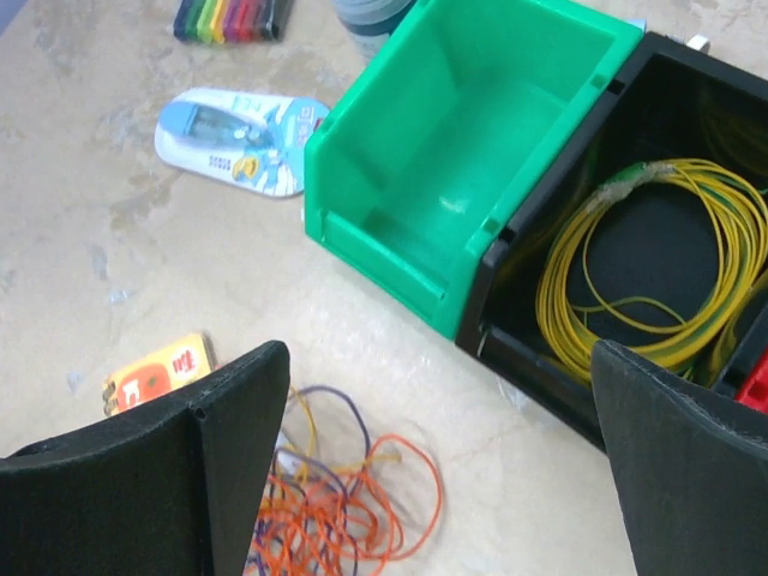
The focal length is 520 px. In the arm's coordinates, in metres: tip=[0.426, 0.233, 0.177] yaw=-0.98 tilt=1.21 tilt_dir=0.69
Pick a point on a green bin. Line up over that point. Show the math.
Green bin: pixel (443, 135)
Where the gripper would land: (514, 403)
Gap right in the picture ≈ -0.040 m
Gap up in the picture ≈ 0.179 m
Picture right, in the arm's axes = (cos(yaw), sin(yaw)) = (cos(-0.98), sin(-0.98)) = (0.557, -0.830)
Picture up, in the arm's axes = (-sin(yaw), cos(yaw)) = (0.830, 0.557)
Move = gap right × picture right + gap up × picture up = -0.040 × (0.557, -0.830) + 0.179 × (0.830, 0.557) = (0.126, 0.133) m
Target = tip + move = (0.426, 0.233) + (0.126, 0.133) = (0.552, 0.366) m
Length of the move = √(0.126² + 0.133²) = 0.183 m
Lined up before moving (within 0.02 m)? 0.183 ≥ 0.02, so no
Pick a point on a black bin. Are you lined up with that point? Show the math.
Black bin: pixel (683, 107)
Where the gripper would land: (514, 403)
Gap right in the picture ≈ 0.101 m
Gap up in the picture ≈ 0.143 m
Picture right, in the arm's axes = (cos(yaw), sin(yaw)) = (cos(-0.98), sin(-0.98)) = (0.557, -0.830)
Picture up, in the arm's axes = (-sin(yaw), cos(yaw)) = (0.830, 0.557)
Move = gap right × picture right + gap up × picture up = 0.101 × (0.557, -0.830) + 0.143 × (0.830, 0.557) = (0.175, -0.004) m
Target = tip + move = (0.426, 0.233) + (0.175, -0.004) = (0.601, 0.229) m
Length of the move = √(0.175² + (-0.004)²) = 0.175 m
Lined up (within 0.02 m)? 0.175 ≥ 0.02, so no
